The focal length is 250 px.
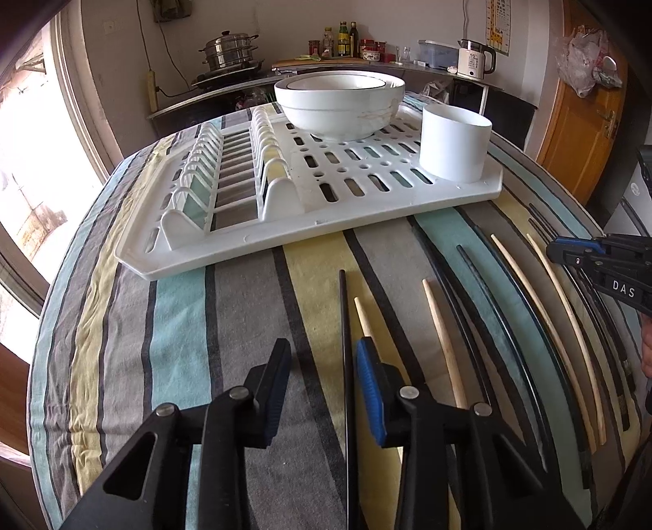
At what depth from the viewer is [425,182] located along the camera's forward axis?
200 mm

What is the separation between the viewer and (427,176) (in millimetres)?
205

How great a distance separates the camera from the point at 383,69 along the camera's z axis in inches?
42.55

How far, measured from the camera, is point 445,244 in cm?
16.5

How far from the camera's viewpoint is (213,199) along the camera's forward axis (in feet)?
0.677

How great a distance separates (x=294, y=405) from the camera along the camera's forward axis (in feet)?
0.366

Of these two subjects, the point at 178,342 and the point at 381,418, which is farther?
the point at 178,342

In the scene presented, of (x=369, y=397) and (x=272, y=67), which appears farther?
(x=272, y=67)

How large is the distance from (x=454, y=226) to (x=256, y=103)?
118.0 centimetres

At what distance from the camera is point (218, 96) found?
93.4cm

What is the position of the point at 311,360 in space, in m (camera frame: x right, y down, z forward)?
(-0.005, 0.041, 0.125)

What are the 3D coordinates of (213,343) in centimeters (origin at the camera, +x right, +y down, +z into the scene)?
(-6.3, 3.7, 13.2)

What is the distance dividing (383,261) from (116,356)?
20.0cm

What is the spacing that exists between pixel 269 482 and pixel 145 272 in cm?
15.5

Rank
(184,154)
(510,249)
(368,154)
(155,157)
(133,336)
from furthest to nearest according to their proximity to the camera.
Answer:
1. (155,157)
2. (184,154)
3. (368,154)
4. (510,249)
5. (133,336)

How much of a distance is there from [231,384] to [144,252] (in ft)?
0.430

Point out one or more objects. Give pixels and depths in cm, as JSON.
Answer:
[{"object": "striped worktop", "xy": [171, 326], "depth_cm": 14.0}, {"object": "black chopstick", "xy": [344, 326], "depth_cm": 13.4}, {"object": "white drying rack", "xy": [245, 241], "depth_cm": 16.2}, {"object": "white cup", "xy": [454, 143], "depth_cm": 16.6}]

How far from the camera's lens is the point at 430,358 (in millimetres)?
120
